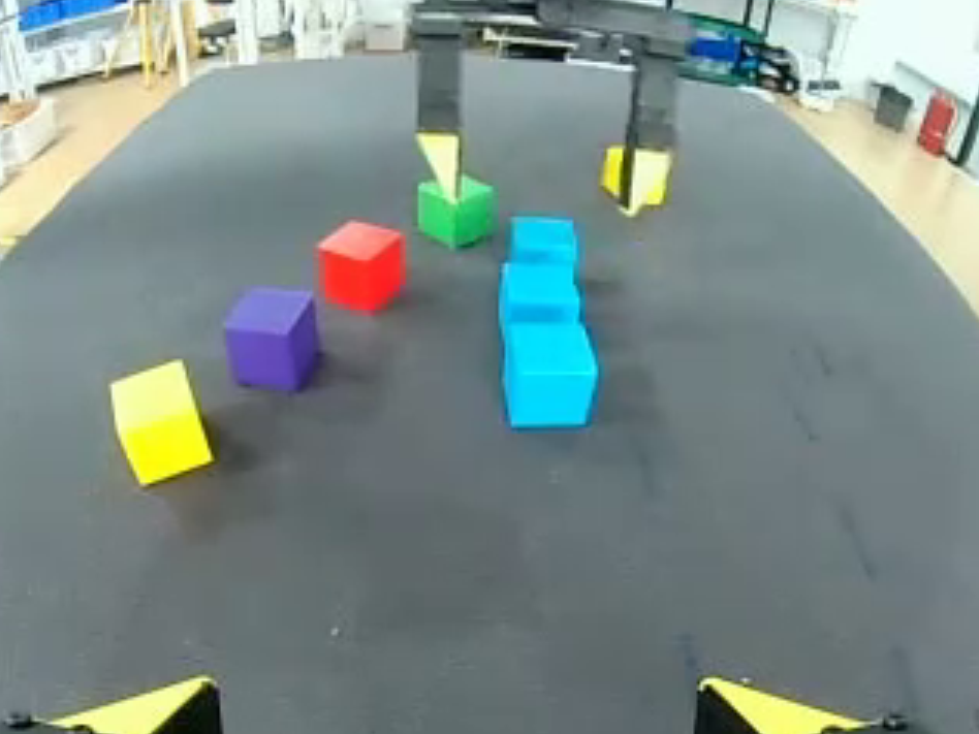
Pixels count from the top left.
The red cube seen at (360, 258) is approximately 0.040 m in width.
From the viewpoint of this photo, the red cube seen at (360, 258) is 0.282 m away.
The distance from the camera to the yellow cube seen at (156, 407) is 0.212 m.
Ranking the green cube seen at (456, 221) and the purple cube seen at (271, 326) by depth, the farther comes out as the green cube.
